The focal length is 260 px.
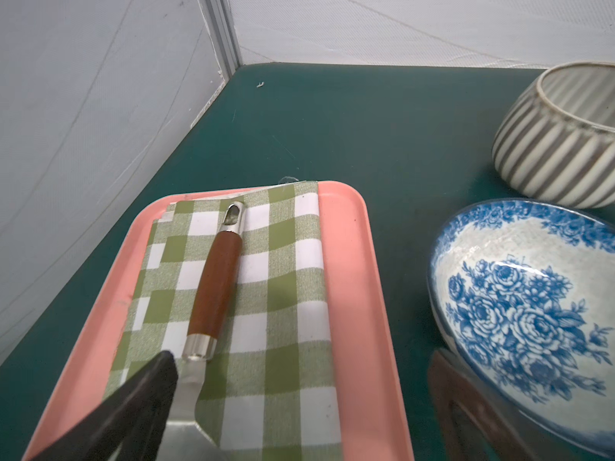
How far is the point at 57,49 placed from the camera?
0.23 meters

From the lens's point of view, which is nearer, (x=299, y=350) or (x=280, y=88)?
(x=299, y=350)

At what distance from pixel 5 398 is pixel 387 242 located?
29.7cm

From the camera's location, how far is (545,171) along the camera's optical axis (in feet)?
0.64

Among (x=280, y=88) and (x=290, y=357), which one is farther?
(x=280, y=88)

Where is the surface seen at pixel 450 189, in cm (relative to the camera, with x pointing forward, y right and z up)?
(24.4, 13.3, 3.6)

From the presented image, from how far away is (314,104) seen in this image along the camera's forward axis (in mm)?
356

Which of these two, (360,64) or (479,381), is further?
(360,64)

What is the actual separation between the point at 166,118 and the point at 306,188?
25.3cm

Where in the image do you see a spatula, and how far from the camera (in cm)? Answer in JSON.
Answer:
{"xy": [219, 280], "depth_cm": 18.7}

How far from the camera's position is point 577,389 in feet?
0.47

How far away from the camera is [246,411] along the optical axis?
0.15 meters

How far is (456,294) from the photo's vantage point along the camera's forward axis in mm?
176

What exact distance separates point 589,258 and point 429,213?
0.320ft

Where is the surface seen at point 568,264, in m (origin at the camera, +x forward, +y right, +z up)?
(0.168, 0.165, -0.020)

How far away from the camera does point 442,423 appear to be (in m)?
0.09

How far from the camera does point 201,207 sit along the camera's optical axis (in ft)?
0.82

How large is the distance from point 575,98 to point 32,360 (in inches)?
18.37

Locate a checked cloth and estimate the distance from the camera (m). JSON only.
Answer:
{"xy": [287, 303], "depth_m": 0.187}
